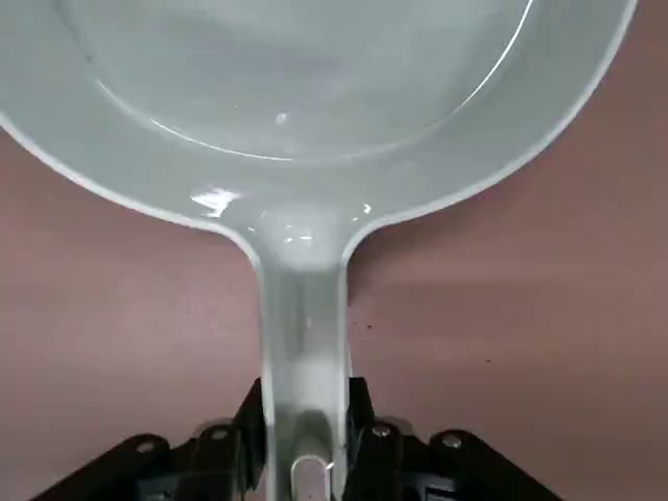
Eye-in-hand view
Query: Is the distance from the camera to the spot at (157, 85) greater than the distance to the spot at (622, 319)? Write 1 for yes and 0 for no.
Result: 0
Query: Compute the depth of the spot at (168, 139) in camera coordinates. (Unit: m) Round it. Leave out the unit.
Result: 0.18
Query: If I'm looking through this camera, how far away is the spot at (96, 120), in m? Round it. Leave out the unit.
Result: 0.16
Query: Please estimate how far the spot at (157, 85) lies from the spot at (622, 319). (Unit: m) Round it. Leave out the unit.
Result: 0.29
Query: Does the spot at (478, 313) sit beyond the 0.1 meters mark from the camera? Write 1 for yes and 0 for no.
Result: 1
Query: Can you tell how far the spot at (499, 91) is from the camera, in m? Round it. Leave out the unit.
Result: 0.17
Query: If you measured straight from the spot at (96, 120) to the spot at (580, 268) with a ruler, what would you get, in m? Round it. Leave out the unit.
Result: 0.25
